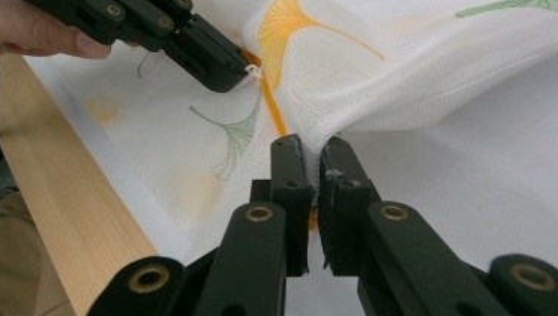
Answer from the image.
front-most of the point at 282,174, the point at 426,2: the point at 282,174
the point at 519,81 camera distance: 0.15 m
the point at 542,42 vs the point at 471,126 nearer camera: the point at 542,42
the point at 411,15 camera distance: 0.18 m
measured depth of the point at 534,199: 0.13 m
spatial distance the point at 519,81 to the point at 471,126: 0.03 m
